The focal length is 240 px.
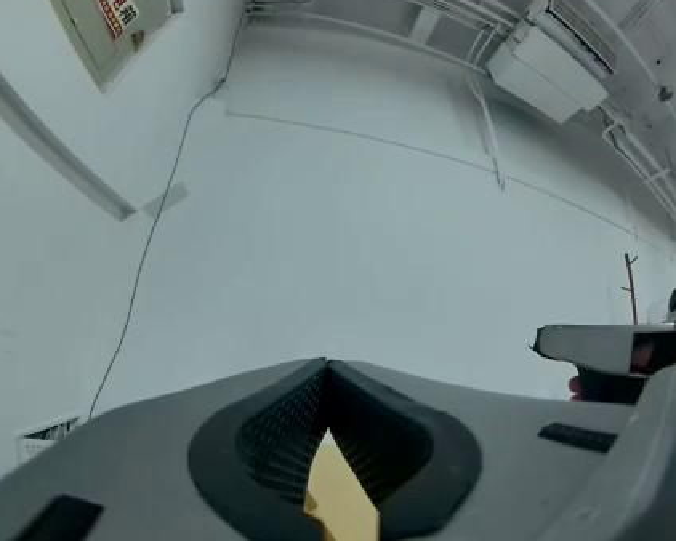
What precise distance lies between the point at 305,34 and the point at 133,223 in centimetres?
164.8

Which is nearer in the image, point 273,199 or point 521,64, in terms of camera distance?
point 273,199

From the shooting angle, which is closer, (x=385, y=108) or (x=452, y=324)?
(x=452, y=324)

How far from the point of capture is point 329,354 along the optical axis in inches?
35.03

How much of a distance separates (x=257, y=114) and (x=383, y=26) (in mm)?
1211

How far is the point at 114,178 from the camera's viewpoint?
0.559 meters

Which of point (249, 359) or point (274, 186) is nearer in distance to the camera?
point (249, 359)

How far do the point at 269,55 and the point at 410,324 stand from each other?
5.626 feet

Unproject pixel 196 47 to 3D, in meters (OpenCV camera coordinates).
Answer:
(-0.639, -0.976, 0.704)

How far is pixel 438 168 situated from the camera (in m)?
1.185

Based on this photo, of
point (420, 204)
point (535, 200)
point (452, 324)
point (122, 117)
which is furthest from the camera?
point (535, 200)

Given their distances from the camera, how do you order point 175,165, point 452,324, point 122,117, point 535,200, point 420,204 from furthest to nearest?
point 535,200
point 420,204
point 452,324
point 175,165
point 122,117

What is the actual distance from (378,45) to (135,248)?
201.9 centimetres

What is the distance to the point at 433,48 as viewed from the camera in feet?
4.192

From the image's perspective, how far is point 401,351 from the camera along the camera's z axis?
37.26 inches

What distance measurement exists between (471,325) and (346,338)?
0.584m

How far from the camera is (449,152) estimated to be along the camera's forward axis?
122.9 centimetres

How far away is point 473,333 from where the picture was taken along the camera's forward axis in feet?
3.361

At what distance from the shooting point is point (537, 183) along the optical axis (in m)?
1.356

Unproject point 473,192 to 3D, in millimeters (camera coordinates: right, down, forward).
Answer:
(759, -416, 1201)

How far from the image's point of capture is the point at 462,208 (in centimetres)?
115.8

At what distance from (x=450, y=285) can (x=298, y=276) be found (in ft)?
2.213

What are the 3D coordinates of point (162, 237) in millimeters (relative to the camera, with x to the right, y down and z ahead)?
(-705, -114, 837)
